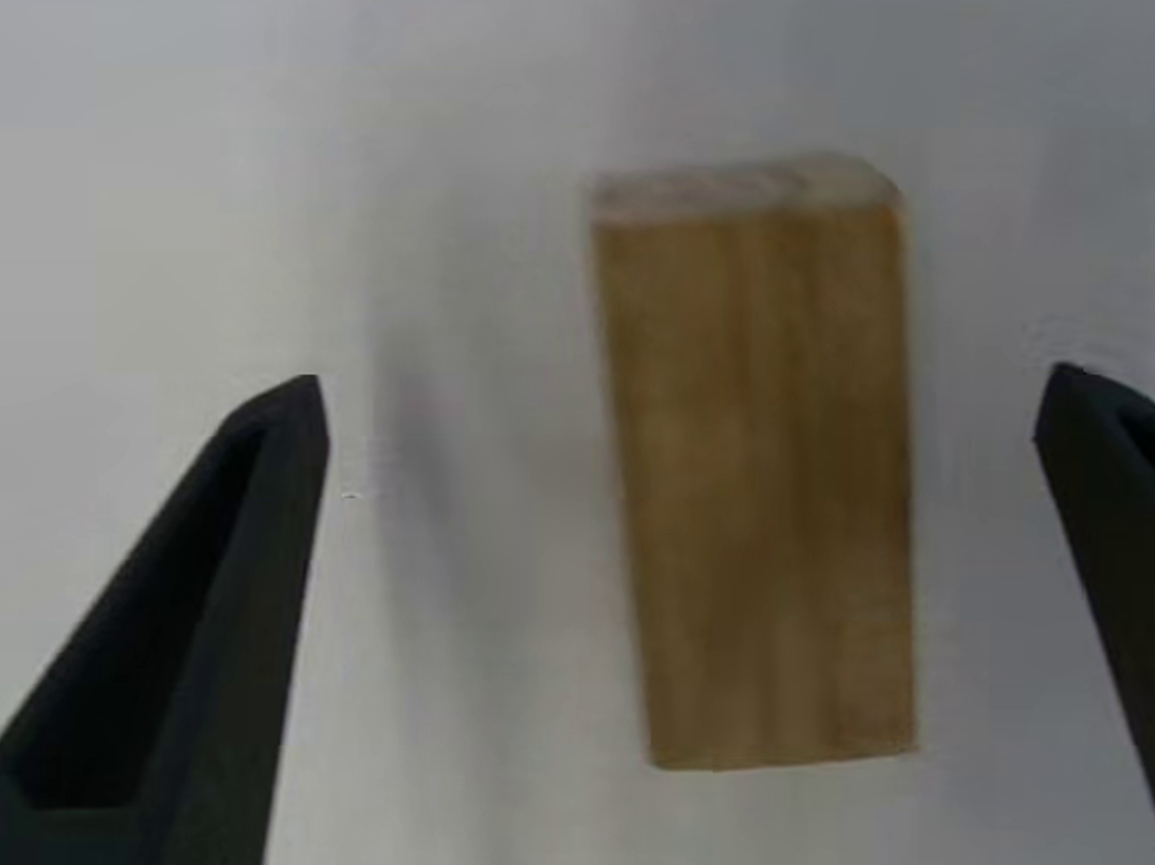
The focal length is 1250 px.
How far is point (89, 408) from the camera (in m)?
0.147
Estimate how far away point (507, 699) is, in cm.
16.0
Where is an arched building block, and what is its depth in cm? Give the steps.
Location: (752, 460)
Opposite edges: (619, 479), (913, 449)
Size in the image = sqrt((913 - 619)**2 + (479 - 449)**2) = 296 px
Physical size ~ 2.6 cm
Distance from the camera = focal length * physical size / size in the image = 1250 * 2.6 / 296 = 11.0 cm
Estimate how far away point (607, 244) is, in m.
0.104
